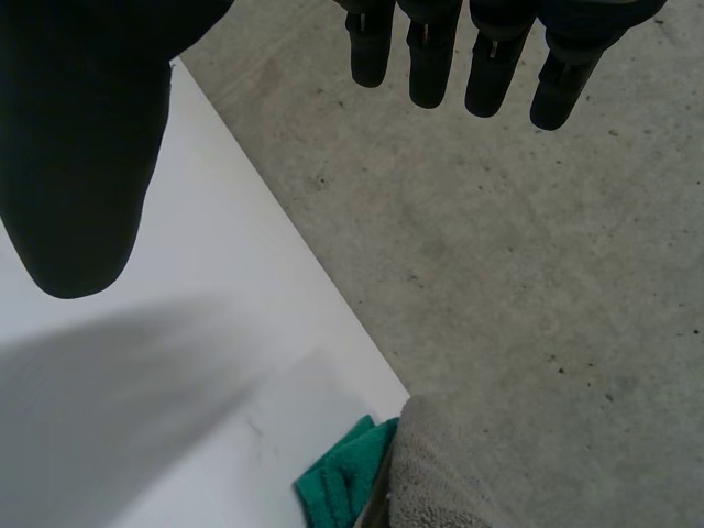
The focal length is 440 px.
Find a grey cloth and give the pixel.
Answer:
(440, 474)

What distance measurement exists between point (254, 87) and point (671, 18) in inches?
22.81

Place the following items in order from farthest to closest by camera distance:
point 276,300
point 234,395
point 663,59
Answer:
point 663,59
point 276,300
point 234,395

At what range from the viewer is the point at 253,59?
0.675 m

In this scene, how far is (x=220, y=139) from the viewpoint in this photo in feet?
2.034

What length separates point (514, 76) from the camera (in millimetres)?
599

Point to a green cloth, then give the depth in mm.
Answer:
(341, 479), 276 mm

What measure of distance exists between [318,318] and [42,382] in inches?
13.79

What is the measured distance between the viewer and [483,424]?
655mm

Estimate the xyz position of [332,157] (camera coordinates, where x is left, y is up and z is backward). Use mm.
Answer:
(24, 157, -664)

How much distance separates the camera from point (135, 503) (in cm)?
19.4

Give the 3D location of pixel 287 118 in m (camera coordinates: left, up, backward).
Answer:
(0.094, 0.221, -0.673)

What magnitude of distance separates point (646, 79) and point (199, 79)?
64.9cm

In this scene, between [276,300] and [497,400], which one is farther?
[497,400]

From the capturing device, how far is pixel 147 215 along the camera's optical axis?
0.339 metres

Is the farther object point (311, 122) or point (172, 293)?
point (311, 122)

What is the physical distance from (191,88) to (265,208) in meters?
0.224

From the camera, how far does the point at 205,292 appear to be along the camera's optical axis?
13.56 inches

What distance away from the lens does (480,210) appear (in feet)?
2.058
